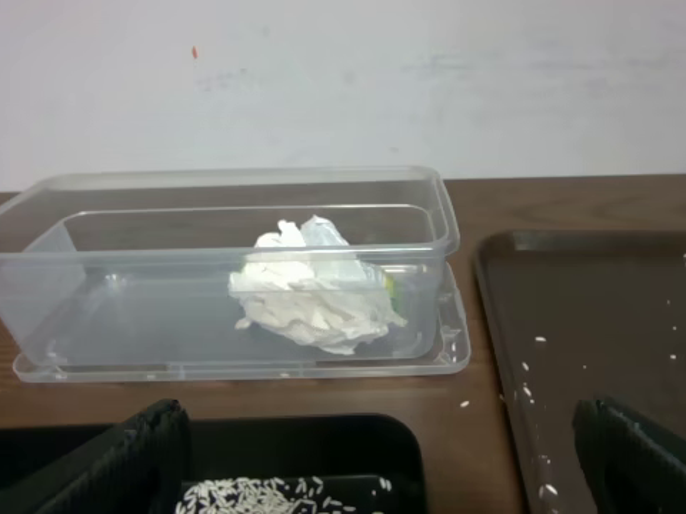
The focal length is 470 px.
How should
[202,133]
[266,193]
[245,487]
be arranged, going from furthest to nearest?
1. [202,133]
2. [266,193]
3. [245,487]

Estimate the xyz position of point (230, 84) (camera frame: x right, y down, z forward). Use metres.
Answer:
(-0.132, -0.205, 0.562)

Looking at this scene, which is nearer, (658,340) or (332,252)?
(332,252)

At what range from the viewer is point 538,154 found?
57.9cm

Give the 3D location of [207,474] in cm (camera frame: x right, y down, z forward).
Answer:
(-7.5, 12.2, 26.5)

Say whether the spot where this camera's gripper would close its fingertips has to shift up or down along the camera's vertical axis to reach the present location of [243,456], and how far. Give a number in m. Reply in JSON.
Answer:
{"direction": "down", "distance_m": 0.076}

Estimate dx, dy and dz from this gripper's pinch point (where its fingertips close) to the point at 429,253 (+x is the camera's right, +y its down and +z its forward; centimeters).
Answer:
(4.5, -3.6, 17.8)

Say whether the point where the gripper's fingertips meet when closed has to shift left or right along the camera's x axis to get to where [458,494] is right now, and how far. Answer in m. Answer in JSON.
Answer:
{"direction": "right", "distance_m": 0.055}

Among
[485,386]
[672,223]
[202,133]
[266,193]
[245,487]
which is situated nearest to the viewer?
[245,487]

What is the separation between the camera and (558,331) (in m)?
0.341

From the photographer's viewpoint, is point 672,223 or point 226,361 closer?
point 226,361

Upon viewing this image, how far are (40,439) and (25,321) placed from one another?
97mm

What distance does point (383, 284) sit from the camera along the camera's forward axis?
0.291m

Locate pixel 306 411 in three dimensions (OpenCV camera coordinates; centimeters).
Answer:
(-2.3, 9.9, 29.9)

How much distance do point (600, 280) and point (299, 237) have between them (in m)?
0.267

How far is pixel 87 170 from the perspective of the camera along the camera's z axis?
63.2 centimetres

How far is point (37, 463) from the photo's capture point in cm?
26.6

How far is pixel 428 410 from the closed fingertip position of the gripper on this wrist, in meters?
0.213

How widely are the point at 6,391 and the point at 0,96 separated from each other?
16.64 inches

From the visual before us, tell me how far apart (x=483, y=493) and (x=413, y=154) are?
434mm

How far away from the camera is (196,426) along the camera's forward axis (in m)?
0.253

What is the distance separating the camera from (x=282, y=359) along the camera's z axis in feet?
1.093

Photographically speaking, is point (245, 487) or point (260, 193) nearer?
point (245, 487)

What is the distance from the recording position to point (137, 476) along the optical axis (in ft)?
0.273

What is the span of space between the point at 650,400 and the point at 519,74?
1.305ft

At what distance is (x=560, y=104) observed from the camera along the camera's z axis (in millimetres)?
546

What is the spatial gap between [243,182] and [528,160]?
381 mm
